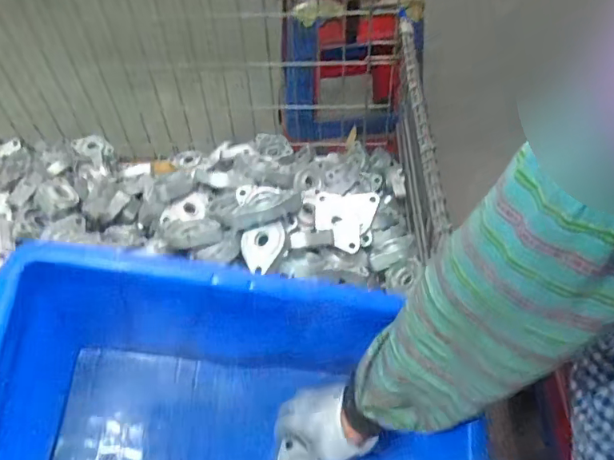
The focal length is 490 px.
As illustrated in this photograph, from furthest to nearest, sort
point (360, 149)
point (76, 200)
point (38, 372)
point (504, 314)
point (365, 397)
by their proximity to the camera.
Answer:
point (360, 149) > point (76, 200) > point (38, 372) > point (365, 397) > point (504, 314)

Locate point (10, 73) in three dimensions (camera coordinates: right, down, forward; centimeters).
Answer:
(-60.8, -32.1, 100.4)

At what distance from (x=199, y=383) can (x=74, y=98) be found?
0.719 meters

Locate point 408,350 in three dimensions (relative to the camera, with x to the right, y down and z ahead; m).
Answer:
(0.082, 0.097, 0.394)

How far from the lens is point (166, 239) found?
2.269ft

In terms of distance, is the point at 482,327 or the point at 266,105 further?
the point at 266,105

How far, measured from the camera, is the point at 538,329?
28.6 centimetres

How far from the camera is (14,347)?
54.9cm

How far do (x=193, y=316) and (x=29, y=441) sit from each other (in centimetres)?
22.5

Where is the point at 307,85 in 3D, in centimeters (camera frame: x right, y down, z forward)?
(0.1, -31.2, 105.8)

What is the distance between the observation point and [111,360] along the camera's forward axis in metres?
0.598

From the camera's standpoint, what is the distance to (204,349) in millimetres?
632

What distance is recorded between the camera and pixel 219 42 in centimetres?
95.9

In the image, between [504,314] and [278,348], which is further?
[278,348]

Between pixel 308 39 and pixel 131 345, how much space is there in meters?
0.706

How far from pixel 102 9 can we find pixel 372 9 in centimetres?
49.2

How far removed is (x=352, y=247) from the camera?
0.713m

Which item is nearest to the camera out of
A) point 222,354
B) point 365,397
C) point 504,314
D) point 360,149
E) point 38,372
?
point 504,314

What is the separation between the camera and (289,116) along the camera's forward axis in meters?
1.144

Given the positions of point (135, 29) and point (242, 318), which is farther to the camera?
point (135, 29)

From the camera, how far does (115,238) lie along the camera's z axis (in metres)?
0.778

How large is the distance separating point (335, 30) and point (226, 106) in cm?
28.5

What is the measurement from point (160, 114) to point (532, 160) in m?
0.947
